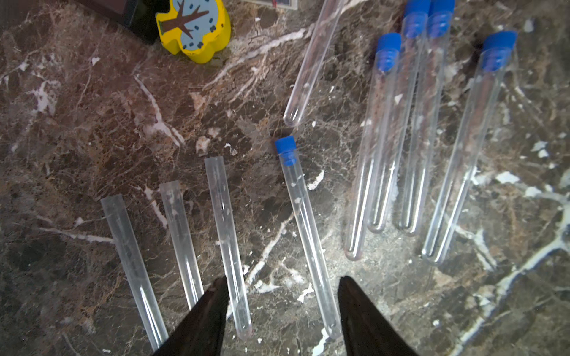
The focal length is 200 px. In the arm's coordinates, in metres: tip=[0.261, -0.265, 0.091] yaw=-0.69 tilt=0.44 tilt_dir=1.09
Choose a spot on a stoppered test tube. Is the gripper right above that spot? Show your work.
Stoppered test tube: pixel (303, 221)
Spot straight below the gripper: (289, 232)
Error right in the image ~ 0.012 m
Error up in the image ~ 0.010 m
Image right, in the arm's axes = (cos(yaw), sin(yaw)) = (cos(-0.69), sin(-0.69)) = (0.771, -0.637)
Image up, in the arm's axes = (-sin(yaw), cos(yaw)) = (0.637, 0.771)
Move = error right * image right + error up * image up = 0.012 * (0.771, -0.637) + 0.010 * (0.637, 0.771) = (0.016, 0.000) m
Goal = tip + move = (0.261, -0.265) + (0.016, 0.000) = (0.277, -0.265) m
Distance to move = sqrt(0.016**2 + 0.000**2) = 0.016 m
Lined up (within 0.02 m)? 0.016 < 0.02, so yes
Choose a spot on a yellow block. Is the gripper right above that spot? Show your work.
Yellow block: pixel (198, 49)
Spot straight below the gripper: (289, 232)
Error right in the image ~ -0.069 m
Error up in the image ~ 0.139 m
Image right, in the arm's axes = (cos(yaw), sin(yaw)) = (cos(-0.69), sin(-0.69)) = (0.771, -0.637)
Image up, in the arm's axes = (-sin(yaw), cos(yaw)) = (0.637, 0.771)
Move = error right * image right + error up * image up = -0.069 * (0.771, -0.637) + 0.139 * (0.637, 0.771) = (0.035, 0.151) m
Goal = tip + move = (0.261, -0.265) + (0.035, 0.151) = (0.296, -0.114) m
Distance to move = sqrt(0.035**2 + 0.151**2) = 0.155 m
Lined up (within 0.02 m)? 0.155 >= 0.02, so no
